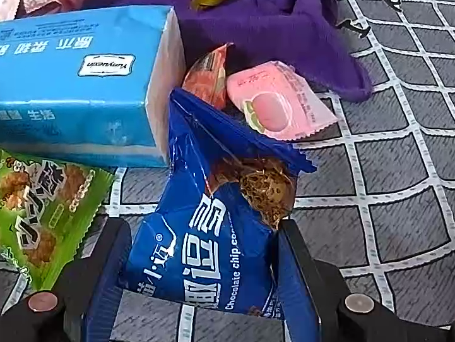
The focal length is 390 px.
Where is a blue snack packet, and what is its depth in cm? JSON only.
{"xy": [206, 245], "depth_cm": 10.1}
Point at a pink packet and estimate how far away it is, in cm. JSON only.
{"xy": [276, 100], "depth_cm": 21.1}
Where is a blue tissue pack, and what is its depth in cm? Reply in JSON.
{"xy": [76, 85], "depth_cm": 18.0}
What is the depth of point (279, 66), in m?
0.23
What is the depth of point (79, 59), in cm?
19.1
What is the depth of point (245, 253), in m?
0.10
